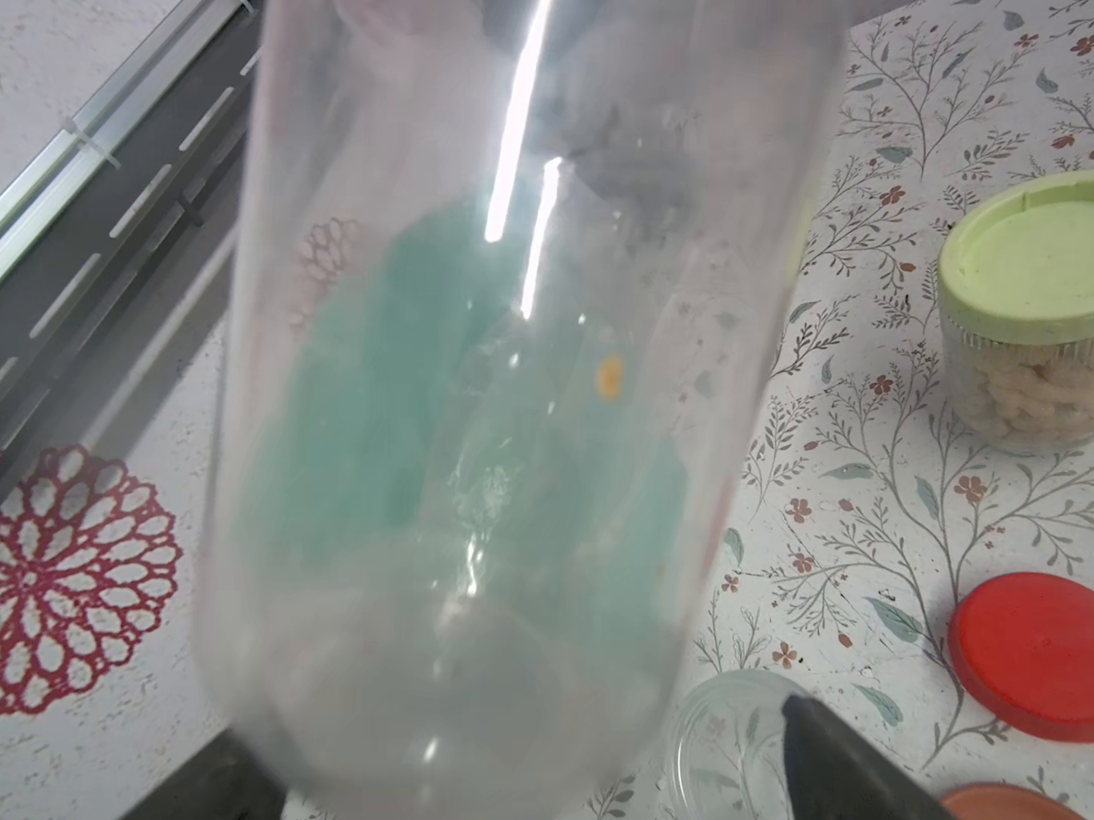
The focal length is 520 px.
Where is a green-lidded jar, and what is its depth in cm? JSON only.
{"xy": [1066, 258], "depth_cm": 23.4}
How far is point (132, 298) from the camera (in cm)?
40.9
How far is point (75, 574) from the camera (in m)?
0.431
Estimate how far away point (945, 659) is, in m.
0.288
